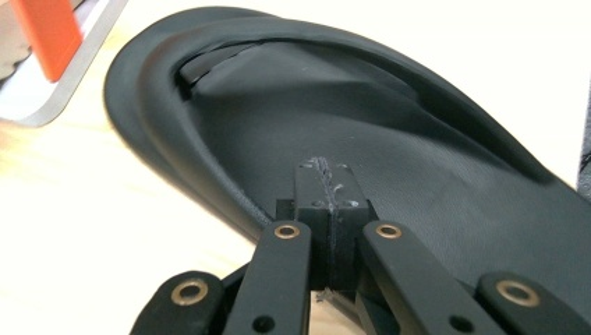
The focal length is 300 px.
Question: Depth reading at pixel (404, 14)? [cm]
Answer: 18.5 cm

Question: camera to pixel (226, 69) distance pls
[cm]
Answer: 18.0 cm

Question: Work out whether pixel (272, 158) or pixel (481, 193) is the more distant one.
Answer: Pixel (272, 158)

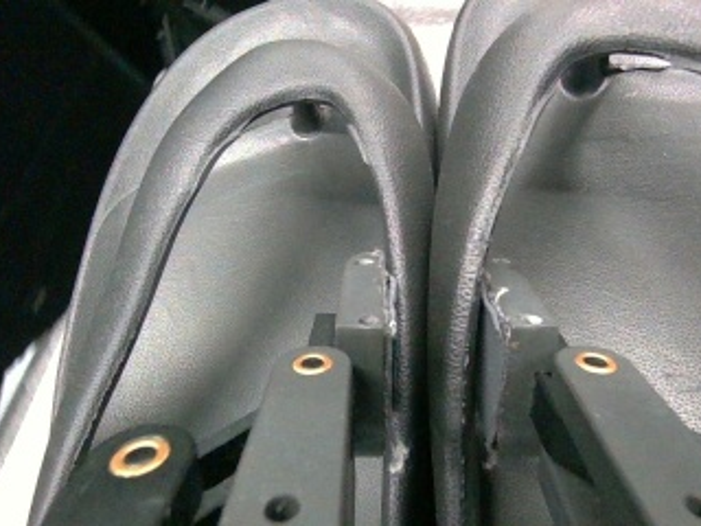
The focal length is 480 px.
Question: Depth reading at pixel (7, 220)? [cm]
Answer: 100.9 cm

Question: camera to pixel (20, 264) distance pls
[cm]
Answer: 105.3 cm

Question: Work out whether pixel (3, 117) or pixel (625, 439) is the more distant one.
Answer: Pixel (3, 117)

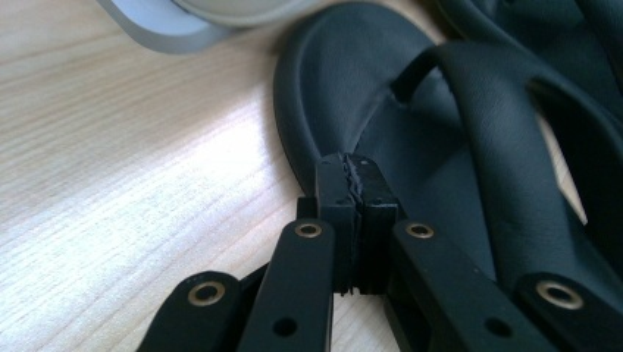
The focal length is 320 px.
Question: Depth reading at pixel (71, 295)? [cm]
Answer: 10.4 cm

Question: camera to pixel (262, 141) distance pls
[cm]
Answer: 14.3 cm

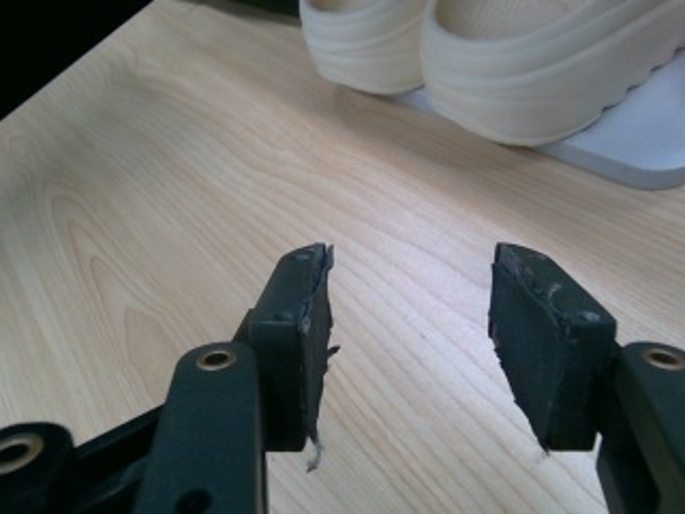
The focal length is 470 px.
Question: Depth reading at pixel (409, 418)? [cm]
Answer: 17.9 cm

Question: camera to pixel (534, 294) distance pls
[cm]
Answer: 7.9 cm

